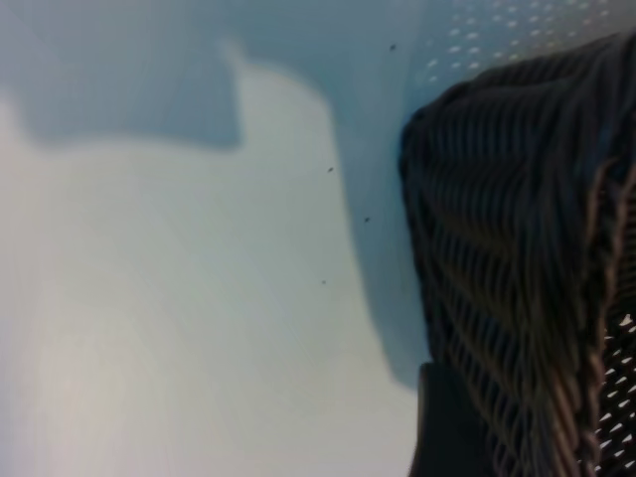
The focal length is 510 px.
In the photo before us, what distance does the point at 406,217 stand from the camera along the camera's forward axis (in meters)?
0.21

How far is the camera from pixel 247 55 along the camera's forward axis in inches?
6.33

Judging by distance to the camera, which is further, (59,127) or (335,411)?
(335,411)

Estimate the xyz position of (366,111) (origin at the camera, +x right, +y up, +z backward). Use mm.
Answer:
(15, 42, -189)

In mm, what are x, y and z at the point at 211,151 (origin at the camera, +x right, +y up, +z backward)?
(-36, 24, -163)

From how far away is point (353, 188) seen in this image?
7.70 inches

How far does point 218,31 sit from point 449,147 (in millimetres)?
84

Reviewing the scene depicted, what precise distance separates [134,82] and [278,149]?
5.0 centimetres

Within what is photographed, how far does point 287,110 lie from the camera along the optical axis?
6.81 inches

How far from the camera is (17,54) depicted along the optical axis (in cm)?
13.0

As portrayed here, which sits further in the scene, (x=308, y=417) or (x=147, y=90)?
(x=308, y=417)

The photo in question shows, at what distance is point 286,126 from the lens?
0.17 metres

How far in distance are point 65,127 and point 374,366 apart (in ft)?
0.51

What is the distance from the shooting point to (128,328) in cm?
16.5

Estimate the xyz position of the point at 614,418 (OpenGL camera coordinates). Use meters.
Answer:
(0.143, -0.095, -0.255)

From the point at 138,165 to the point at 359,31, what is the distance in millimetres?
87

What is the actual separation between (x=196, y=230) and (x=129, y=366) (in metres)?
0.05

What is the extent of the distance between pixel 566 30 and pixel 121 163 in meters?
0.19

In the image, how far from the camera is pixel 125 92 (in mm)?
146

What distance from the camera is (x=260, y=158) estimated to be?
0.17 m
